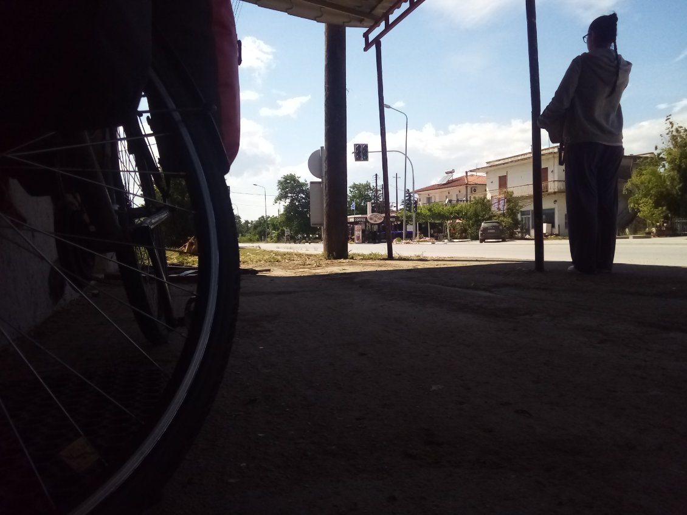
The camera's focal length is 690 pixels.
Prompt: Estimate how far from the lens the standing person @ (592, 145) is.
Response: 12.8 feet

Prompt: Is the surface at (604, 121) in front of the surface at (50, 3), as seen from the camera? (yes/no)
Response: No

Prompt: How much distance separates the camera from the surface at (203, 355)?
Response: 6.5 feet

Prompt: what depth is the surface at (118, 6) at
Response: 6.2 feet

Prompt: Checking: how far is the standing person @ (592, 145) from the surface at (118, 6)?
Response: 9.3 feet

